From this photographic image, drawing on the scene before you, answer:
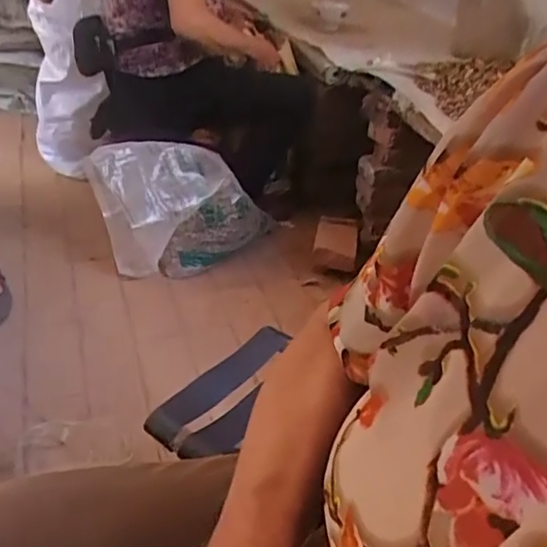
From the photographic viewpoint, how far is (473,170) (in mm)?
261

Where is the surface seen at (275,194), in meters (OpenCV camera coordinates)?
(0.006, -0.255, 1.868)

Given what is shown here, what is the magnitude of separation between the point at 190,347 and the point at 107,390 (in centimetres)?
22.3

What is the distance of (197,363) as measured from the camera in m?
1.353

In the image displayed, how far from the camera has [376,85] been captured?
152.5cm

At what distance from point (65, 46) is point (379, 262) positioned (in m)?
1.706

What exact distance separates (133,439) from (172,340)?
0.298m

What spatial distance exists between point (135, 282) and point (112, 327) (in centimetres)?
15.3

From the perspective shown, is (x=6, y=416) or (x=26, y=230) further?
(x=26, y=230)

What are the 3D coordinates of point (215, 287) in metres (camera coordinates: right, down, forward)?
(-0.152, 0.037, 1.517)

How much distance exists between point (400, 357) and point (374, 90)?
1399 millimetres

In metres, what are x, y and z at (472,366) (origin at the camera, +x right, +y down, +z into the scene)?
(0.077, 0.036, 0.224)

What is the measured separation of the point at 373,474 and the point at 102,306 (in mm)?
1241

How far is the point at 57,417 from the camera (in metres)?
1.162

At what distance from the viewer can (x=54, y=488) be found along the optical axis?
15.07 inches

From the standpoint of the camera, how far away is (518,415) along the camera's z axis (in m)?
0.196

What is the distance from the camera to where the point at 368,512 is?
0.764ft

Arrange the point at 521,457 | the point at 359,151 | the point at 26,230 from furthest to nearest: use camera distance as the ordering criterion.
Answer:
the point at 359,151, the point at 26,230, the point at 521,457

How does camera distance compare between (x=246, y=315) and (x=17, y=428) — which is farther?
(x=246, y=315)

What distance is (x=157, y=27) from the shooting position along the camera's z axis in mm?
1545

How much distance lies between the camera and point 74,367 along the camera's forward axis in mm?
1258

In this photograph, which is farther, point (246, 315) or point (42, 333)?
point (246, 315)

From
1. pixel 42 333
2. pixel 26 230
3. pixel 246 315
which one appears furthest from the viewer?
pixel 26 230
